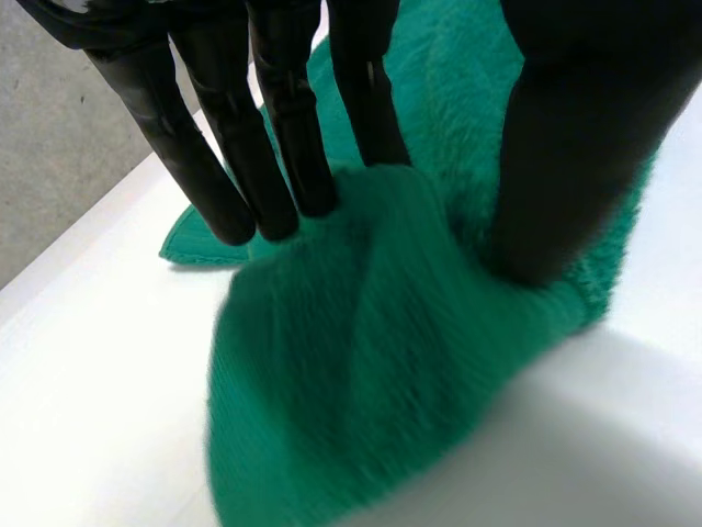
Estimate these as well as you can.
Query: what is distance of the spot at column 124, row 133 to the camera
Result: roughly 58.5 cm
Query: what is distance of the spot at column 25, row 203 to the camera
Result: roughly 54.3 cm
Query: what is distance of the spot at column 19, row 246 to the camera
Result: roughly 55.1 cm
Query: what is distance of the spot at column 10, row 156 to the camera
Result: roughly 52.1 cm
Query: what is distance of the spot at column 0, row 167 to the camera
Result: roughly 51.9 cm
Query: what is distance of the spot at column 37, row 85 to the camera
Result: roughly 51.6 cm
